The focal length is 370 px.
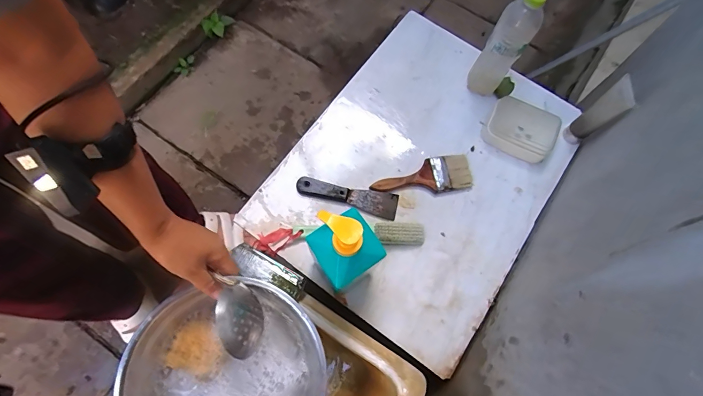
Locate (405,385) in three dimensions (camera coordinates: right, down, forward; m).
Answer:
(0.076, 0.264, 0.525)

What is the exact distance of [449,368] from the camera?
606 millimetres

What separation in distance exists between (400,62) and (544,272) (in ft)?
1.637

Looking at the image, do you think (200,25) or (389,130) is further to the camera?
(200,25)

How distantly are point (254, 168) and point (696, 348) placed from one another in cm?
103.5

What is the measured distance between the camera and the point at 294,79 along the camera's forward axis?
4.037ft

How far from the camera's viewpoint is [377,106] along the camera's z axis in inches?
29.79

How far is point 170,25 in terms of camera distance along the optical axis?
3.970 ft

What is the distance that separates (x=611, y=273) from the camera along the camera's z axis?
0.373 metres

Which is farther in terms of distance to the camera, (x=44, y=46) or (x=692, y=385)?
(x=44, y=46)

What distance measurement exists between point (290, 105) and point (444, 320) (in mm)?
833

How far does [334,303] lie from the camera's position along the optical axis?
0.619m

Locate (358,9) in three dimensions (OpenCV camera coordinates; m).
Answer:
(0.024, -0.666, 1.323)

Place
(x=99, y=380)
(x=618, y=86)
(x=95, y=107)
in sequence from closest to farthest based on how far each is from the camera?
(x=95, y=107) < (x=618, y=86) < (x=99, y=380)

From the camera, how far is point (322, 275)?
2.102 feet

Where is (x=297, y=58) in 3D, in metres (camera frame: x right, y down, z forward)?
(-0.183, -0.471, 1.257)

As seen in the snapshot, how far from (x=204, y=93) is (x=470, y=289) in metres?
1.004

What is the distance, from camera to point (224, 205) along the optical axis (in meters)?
1.068

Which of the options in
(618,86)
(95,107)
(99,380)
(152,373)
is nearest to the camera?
(95,107)

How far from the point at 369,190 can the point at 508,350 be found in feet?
1.115

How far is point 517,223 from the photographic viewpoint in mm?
693

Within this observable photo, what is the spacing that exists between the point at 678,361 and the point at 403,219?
0.449 meters

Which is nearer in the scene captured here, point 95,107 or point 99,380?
point 95,107
